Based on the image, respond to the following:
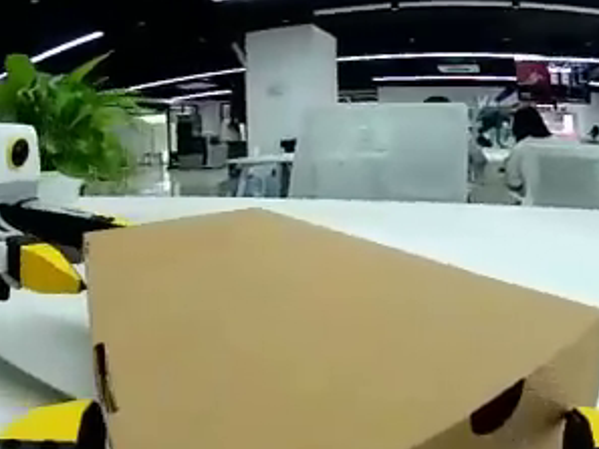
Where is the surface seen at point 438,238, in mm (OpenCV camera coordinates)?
(211, 22, 621)

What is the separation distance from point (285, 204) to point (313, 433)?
0.902m

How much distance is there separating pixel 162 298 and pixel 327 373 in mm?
84

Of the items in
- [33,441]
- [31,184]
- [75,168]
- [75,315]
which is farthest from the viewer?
[75,168]

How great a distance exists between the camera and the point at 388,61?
5.231 metres

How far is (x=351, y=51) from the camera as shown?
5365 millimetres

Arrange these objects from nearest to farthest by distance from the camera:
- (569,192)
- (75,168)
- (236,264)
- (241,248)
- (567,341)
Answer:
(567,341)
(236,264)
(241,248)
(75,168)
(569,192)

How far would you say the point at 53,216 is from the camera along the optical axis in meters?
0.304

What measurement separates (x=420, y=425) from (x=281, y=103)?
504.2cm

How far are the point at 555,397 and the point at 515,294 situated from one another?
0.166 ft

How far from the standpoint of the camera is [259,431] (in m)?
0.085

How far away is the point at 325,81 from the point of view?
5070 millimetres

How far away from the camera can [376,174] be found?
104.7 centimetres

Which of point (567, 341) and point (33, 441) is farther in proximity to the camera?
point (567, 341)

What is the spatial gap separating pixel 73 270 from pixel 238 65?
16.746ft

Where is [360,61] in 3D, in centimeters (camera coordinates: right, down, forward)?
(79.3, -217.7, 532.9)

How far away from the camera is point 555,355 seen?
0.328 ft

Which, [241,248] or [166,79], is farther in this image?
[166,79]

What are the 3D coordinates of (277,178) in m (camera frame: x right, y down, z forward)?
(-0.221, -0.463, 4.231)

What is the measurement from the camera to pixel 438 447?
0.077 metres

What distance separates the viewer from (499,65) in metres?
4.877

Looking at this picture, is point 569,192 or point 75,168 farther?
point 569,192

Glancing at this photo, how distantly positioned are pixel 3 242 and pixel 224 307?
17.6cm
